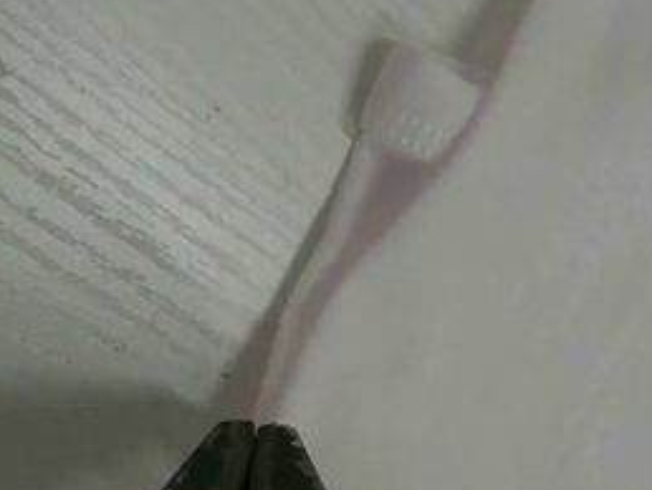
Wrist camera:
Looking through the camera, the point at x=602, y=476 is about 22.9 cm away.
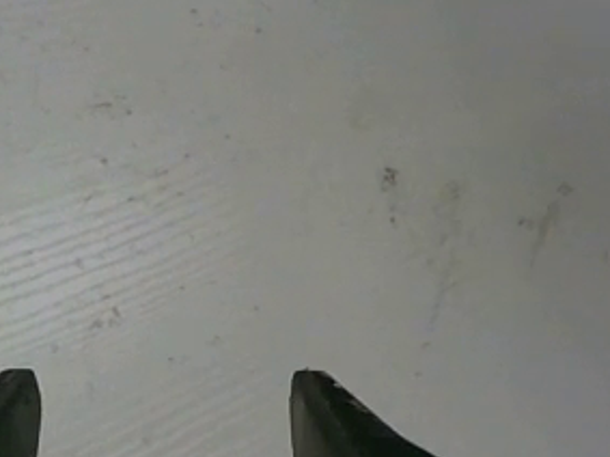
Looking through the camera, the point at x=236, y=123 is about 30.6 cm away.
